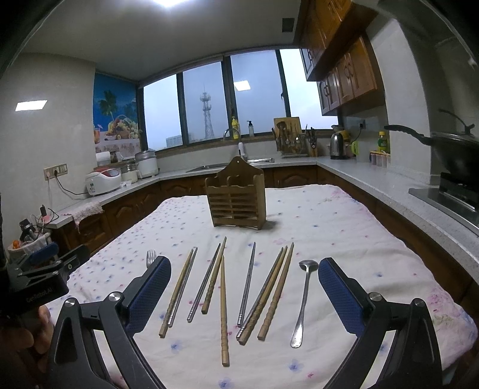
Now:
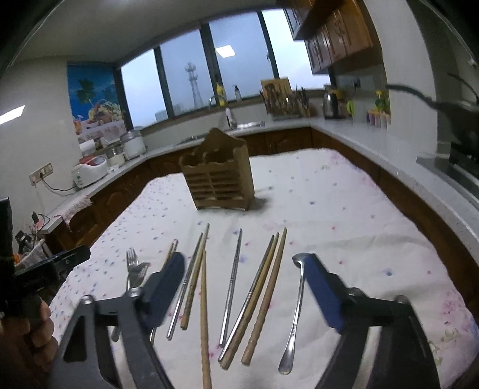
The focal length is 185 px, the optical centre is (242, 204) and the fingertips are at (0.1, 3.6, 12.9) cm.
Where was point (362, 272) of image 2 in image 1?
[356, 274]
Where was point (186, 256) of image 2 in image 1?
[205, 260]
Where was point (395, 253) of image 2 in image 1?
[385, 261]
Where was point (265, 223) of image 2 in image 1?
[276, 240]
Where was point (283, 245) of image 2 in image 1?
[291, 255]
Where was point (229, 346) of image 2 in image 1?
[246, 325]
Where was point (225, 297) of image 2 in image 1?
[243, 289]
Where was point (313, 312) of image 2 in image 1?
[317, 301]
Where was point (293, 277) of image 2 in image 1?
[299, 277]
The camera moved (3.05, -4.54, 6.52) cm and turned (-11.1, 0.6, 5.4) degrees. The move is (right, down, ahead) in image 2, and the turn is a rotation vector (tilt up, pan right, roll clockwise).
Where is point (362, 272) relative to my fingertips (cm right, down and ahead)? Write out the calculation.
In image 1: (356, 274)
Lens distortion: large, but it mostly cancels out here
Corrected for the turn = (356, 274) rotated by (11.1, -0.6, -5.4) degrees = (352, 225)
Shift in y = 225 - 272 = -47 px
Pixels from centre = 225 - 204 = 21 px
Depth = (focal length * move down - pixels from centre * move ahead) / shift = (185 * (-4.54) - 21 * 6.52) / (-47) = (-839.9 - 136.92) / (-47) = -976.82 / (-47) = 20.8 cm
Right of the camera ~ 16.9 cm
Down from the camera ~ 9.6 cm
From the fingertips = (right, down, depth) - fingertips = (16.9, 9.6, 20.8) - (0.1, 3.6, 12.9) = (16.8, 6.0, 7.9) cm
Between the fingers? no
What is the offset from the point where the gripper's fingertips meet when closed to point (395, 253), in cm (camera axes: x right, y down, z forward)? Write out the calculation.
In image 1: (385, 261)
Lens distortion: large, but it mostly cancels out here
Corrected for the turn = (385, 261) rotated by (11.1, -0.6, -5.4) degrees = (380, 210)
Shift in y = 210 - 253 = -43 px
Pixels from centre = 210 - 204 = 6 px
Depth = (focal length * move down - pixels from centre * move ahead) / shift = (185 * (-4.54) - 6 * 6.52) / (-43) = (-839.9 - 39.12) / (-43) = -879.02 / (-43) = 20.4 cm
Right of the camera ~ 23.6 cm
Down from the camera ~ 7.5 cm
From the fingertips = (right, down, depth) - fingertips = (23.6, 7.5, 20.4) - (0.1, 3.6, 12.9) = (23.5, 3.9, 7.5) cm
Between the fingers? no
